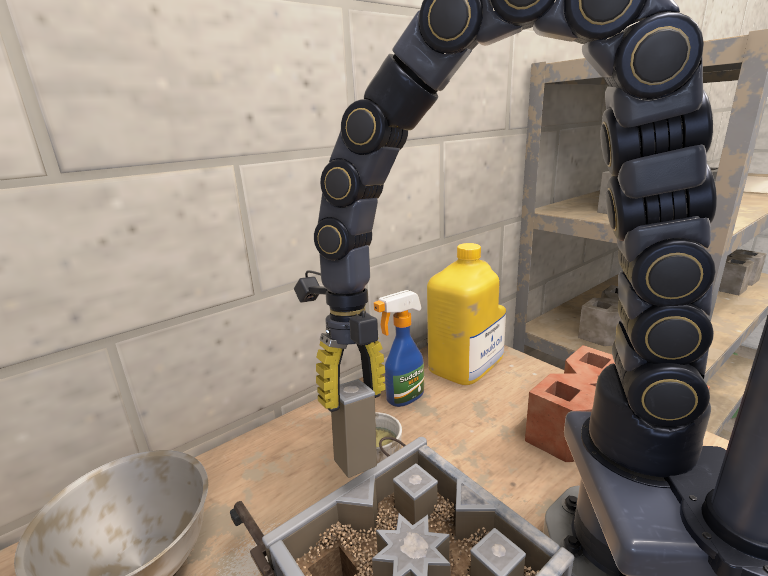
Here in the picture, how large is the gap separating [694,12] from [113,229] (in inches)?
75.87

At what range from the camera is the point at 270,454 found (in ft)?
2.383

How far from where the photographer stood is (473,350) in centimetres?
84.6

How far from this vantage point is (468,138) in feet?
3.145

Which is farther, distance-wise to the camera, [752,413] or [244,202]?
[244,202]

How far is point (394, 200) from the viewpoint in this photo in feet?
2.855

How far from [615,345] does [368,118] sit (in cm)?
34.1

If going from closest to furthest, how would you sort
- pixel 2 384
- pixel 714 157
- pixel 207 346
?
pixel 2 384 < pixel 207 346 < pixel 714 157

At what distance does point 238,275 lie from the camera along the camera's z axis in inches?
27.69

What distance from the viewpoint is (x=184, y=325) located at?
2.199 feet

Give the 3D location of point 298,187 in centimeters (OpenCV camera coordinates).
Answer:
(-14.6, -17.1, 73.1)

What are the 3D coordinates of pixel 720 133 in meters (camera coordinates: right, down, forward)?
(1.555, -0.714, 1.983)

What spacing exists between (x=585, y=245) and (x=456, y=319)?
2.740 feet

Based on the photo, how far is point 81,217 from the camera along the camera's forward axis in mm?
551

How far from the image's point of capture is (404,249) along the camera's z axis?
3.029ft

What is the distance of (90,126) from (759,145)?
3.011 meters

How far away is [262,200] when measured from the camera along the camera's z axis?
697 millimetres

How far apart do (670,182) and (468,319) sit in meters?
0.511

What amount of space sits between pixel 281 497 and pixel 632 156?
623 millimetres

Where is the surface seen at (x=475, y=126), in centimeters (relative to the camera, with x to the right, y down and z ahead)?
(20.5, -36.2, 96.0)

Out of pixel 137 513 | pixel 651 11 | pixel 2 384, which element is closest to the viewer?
pixel 651 11

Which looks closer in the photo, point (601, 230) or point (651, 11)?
point (651, 11)

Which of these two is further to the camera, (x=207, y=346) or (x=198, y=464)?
(x=207, y=346)
